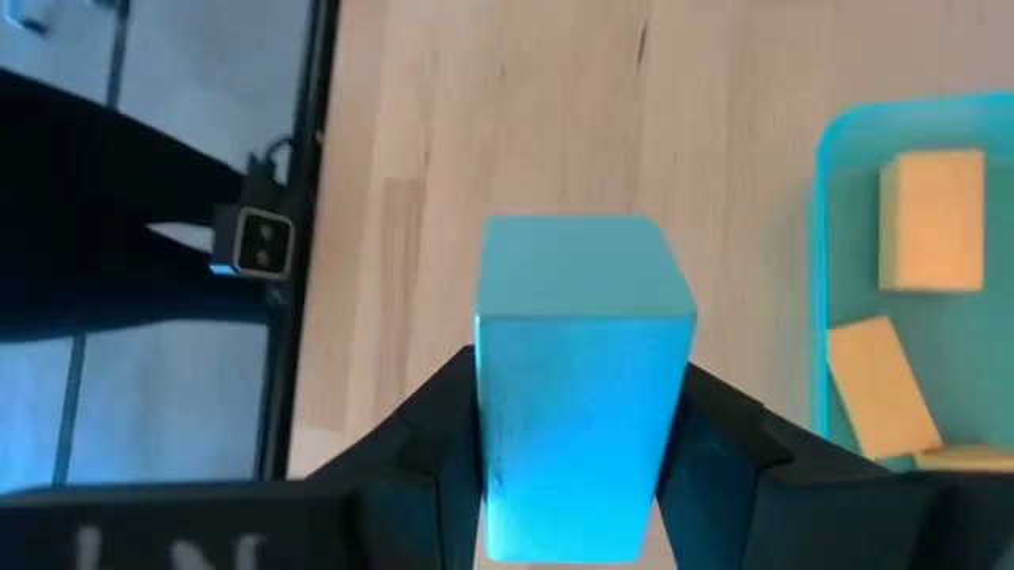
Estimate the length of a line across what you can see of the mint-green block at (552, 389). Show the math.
Physical span ≈ 3.0 cm
Opposite edges: (477, 389), (680, 389)
Span in pixels = 680 - 477 = 203 px
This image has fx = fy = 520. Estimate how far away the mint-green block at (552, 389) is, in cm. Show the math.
Depth = focal length * physical span / span in pixels = 520 * 3.0 / 203 = 7.7 cm
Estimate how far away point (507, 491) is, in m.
0.091
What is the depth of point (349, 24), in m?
0.387
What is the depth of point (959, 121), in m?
0.210
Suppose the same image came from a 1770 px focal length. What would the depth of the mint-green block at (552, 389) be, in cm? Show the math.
Depth = focal length * physical span / span in pixels = 1770 * 3.0 / 203 = 26.2 cm
